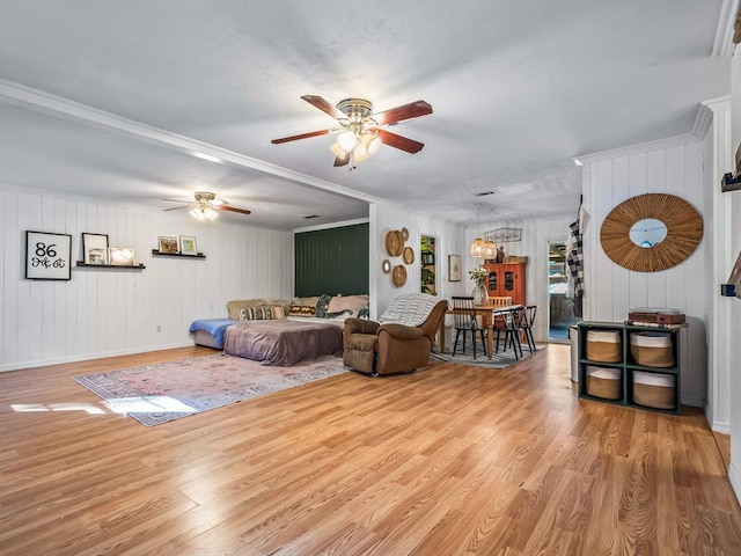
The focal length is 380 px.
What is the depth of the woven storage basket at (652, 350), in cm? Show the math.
Edges: (630, 350), (673, 350)
True size ≈ 37.7 cm
Size in the image = 673 - 630 = 43 px
Depth = focal length · true size / size in the image = 380 · 37.7 / 43 = 333.2 cm
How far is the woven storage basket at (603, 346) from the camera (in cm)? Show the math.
Edges: (585, 346), (621, 346)
True size ≈ 33.1 cm
Size in the image = 621 - 585 = 36 px
Depth = focal length · true size / size in the image = 380 · 33.1 / 36 = 349.4 cm
